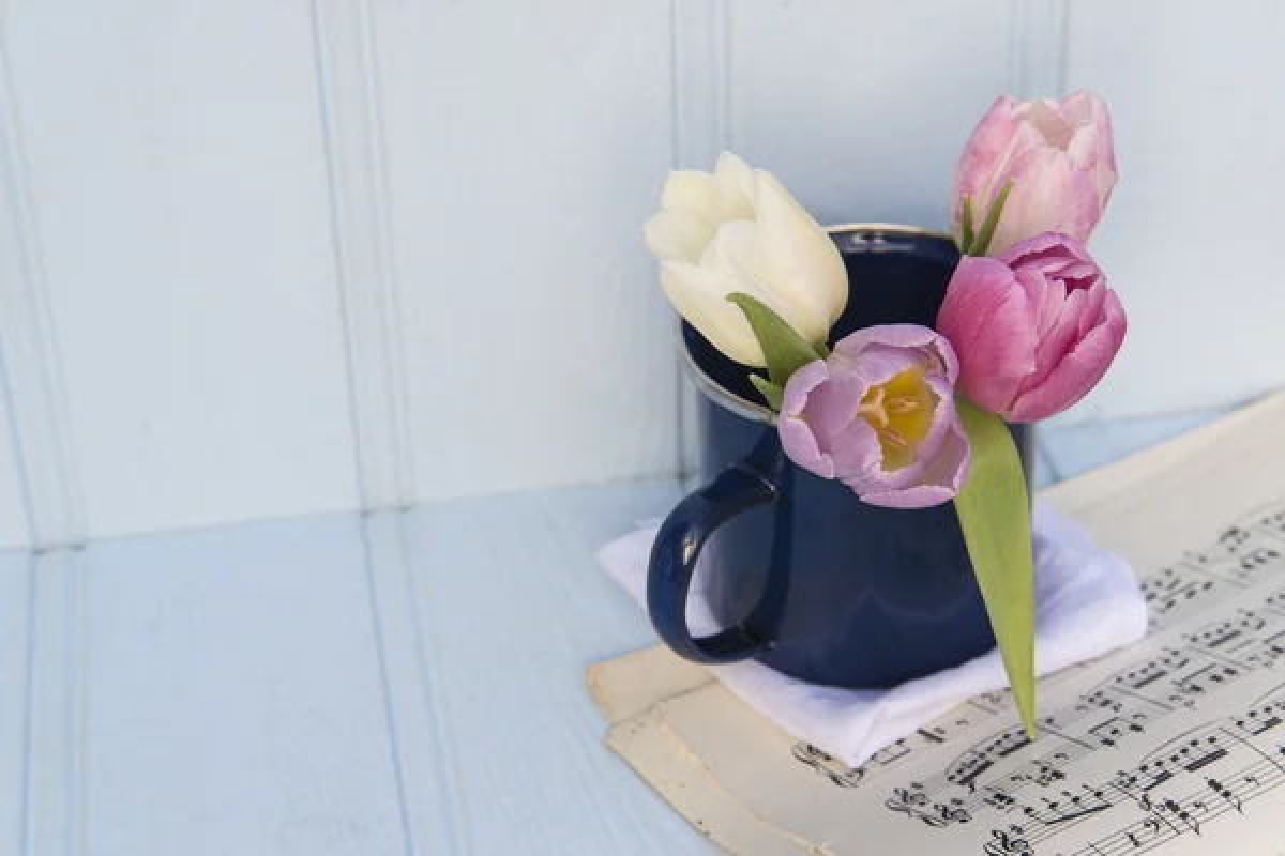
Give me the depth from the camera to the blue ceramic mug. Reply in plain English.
I'd say 22.0 inches.
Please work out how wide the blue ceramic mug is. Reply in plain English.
roughly 3.4 inches
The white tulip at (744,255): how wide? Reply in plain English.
Around 1.5 inches across.
